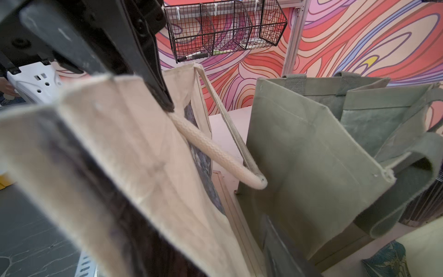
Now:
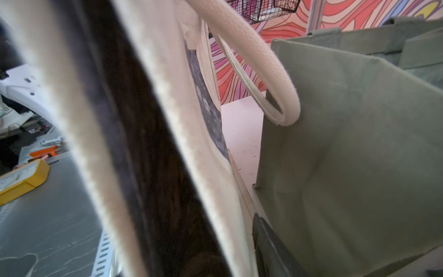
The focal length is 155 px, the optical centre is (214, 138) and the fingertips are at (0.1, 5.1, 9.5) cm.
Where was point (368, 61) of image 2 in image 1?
[319, 107]
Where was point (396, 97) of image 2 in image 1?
[331, 135]
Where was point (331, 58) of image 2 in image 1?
[298, 100]
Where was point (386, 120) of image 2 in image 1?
[326, 149]
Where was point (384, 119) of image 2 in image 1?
[325, 147]
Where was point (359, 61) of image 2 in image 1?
[314, 106]
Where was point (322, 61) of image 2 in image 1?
[292, 101]
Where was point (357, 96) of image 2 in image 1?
[313, 129]
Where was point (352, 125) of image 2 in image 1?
[307, 150]
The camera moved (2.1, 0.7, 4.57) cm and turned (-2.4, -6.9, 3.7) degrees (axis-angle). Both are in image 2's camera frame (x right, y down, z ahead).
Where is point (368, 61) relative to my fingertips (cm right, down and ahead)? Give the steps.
Match in image 1: (319, 107)
Lens distortion: small
Without the rotation = (319, 107) rotated by (2.4, 6.9, -3.7) degrees = (347, 89)
Parallax in y = 89 - 61 = 28 px
Pixels from centre = 89 - 138 = -49 px
Depth = (focal length × move down - pixels from centre × move ahead) / parallax = (155 × 0.7 - (-49) × 4.57) / 28 = (108.5 - (-223.93)) / 28 = 332.43 / 28 = 11.9 cm
Right of the camera ≈ 11.9 cm
Down from the camera ≈ -5.5 cm
From the fingertips = (right, down, depth) - fingertips = (11.9, -5.5, 11.9) - (0.1, 5.1, 9.5) = (11.8, -10.6, 2.4) cm
Would the fingertips close on that exact spot? no
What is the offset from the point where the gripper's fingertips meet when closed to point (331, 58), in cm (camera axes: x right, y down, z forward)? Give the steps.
Match in image 1: (298, 100)
Lens distortion: small, but non-square pixels can throw off triangulation
Depth by eye ≈ 13.5 cm
Right of the camera ≈ 10.3 cm
Down from the camera ≈ -6.5 cm
From the fingertips = (right, down, depth) - fingertips = (10.3, -6.5, 13.5) - (0.1, 5.1, 9.5) = (10.2, -11.6, 4.0) cm
Would the fingertips close on that exact spot? no
